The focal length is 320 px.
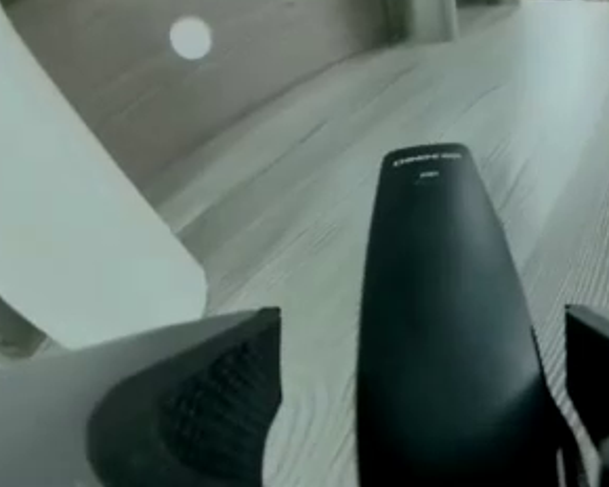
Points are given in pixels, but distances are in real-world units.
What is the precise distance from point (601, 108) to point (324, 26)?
36.5cm

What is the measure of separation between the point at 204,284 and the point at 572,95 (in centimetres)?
32.5

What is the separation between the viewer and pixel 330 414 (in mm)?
137

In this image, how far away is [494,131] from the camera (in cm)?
19.9

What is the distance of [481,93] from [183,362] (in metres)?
0.29

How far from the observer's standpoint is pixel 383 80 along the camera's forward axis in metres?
0.32

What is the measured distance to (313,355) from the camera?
0.16 metres

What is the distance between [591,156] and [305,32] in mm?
375

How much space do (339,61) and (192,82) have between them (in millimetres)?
206

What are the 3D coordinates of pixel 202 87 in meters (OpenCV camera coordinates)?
(-0.126, -0.168, 0.349)

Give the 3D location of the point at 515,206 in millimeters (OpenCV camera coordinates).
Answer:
(118, -16, 153)

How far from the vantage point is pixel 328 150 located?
0.27 m

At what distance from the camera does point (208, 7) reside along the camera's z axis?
0.997ft

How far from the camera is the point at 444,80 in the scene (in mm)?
276

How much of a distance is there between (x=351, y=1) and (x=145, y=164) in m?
0.34

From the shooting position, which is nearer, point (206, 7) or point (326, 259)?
point (326, 259)

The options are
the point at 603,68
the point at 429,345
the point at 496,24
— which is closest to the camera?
the point at 429,345

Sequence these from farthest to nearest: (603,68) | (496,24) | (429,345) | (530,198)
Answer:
1. (496,24)
2. (603,68)
3. (530,198)
4. (429,345)

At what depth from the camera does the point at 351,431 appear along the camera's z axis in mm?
129

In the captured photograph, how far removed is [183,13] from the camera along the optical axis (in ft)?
0.97

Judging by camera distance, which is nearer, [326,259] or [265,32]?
[326,259]

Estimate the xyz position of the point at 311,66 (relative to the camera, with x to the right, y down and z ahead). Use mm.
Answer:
(-4, -238, 400)

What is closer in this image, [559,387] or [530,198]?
[559,387]
